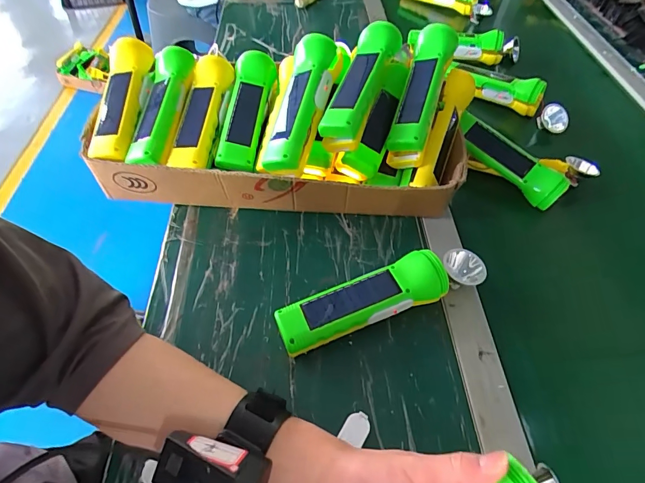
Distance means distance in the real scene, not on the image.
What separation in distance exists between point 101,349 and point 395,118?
0.36 meters

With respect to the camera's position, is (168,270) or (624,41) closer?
(168,270)

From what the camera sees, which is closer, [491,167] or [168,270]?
[168,270]

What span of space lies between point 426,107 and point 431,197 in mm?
99

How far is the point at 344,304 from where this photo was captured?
0.36 meters

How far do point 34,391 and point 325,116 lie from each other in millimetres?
333

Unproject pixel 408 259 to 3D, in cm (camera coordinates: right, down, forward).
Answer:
(8.4, 1.8, 38.0)

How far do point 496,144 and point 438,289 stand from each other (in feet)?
0.84

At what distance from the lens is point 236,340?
1.217 ft

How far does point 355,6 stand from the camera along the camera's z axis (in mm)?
776

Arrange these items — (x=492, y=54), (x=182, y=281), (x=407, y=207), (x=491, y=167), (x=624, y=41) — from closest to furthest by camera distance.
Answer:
(x=182, y=281)
(x=407, y=207)
(x=491, y=167)
(x=492, y=54)
(x=624, y=41)

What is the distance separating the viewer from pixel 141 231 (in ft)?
5.82

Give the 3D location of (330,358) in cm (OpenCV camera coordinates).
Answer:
(0.7, 10.9, 36.2)

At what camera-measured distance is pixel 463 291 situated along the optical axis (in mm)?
414

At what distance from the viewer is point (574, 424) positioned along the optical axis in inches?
28.21

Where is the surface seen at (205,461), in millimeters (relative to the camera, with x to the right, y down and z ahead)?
(-71, 133, 235)

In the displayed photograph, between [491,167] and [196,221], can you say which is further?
[491,167]

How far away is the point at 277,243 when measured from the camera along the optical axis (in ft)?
1.45

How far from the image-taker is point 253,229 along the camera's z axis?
1.478 ft

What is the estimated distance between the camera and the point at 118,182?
0.43m

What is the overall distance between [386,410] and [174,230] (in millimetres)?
293

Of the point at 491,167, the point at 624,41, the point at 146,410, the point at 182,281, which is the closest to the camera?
the point at 146,410

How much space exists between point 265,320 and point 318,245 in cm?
10.7
